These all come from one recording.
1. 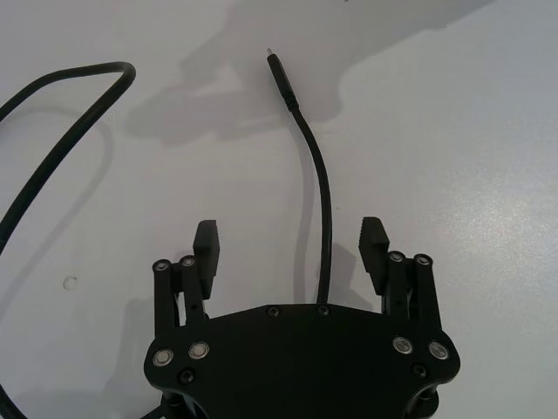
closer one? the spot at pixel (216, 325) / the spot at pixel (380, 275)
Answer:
Of the spot at pixel (216, 325) and the spot at pixel (380, 275), the shallower in depth is the spot at pixel (216, 325).
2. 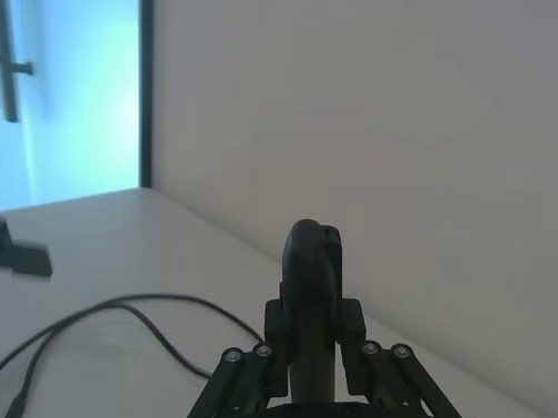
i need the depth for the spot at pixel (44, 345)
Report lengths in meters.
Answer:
In camera coordinates, the spot at pixel (44, 345) has a depth of 0.404 m.
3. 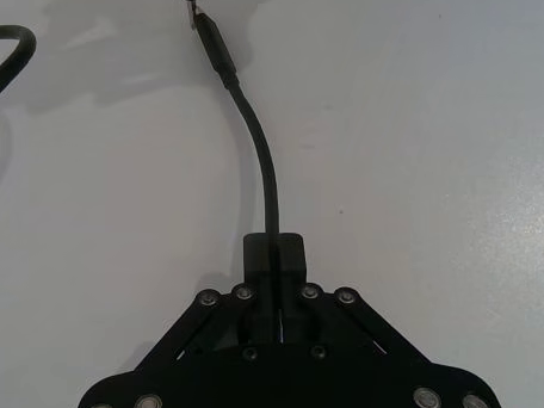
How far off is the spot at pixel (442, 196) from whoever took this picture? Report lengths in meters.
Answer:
Measured from the camera, the spot at pixel (442, 196) is 0.222 m away.
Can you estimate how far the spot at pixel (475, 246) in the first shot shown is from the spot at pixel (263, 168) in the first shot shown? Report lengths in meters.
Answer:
The direct distance between the spot at pixel (263, 168) in the first shot shown and the spot at pixel (475, 246) in the first shot shown works out to 0.143 m.
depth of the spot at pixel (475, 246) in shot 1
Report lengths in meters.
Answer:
Along the camera's viewing axis, the spot at pixel (475, 246) in shot 1 is 0.211 m out.
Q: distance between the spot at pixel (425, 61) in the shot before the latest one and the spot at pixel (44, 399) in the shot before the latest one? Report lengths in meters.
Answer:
The distance from the spot at pixel (425, 61) in the shot before the latest one to the spot at pixel (44, 399) in the shot before the latest one is 0.474 m.
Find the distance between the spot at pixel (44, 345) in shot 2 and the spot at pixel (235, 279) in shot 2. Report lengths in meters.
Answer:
The distance from the spot at pixel (44, 345) in shot 2 to the spot at pixel (235, 279) in shot 2 is 0.224 m.
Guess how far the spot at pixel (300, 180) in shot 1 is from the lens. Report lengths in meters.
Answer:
From the lens, the spot at pixel (300, 180) in shot 1 is about 0.227 m away.
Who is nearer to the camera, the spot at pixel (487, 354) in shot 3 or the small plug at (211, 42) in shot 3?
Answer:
Depth-wise, of the spot at pixel (487, 354) in shot 3 and the small plug at (211, 42) in shot 3, the nearer is the spot at pixel (487, 354) in shot 3.
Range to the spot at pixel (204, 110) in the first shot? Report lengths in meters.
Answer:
The estimated depth of the spot at pixel (204, 110) in the first shot from the camera is 0.242 m.
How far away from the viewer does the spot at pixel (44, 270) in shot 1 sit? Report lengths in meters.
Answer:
The spot at pixel (44, 270) in shot 1 sits 0.214 m from the camera.
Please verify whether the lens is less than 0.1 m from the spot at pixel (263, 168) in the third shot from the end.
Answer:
no
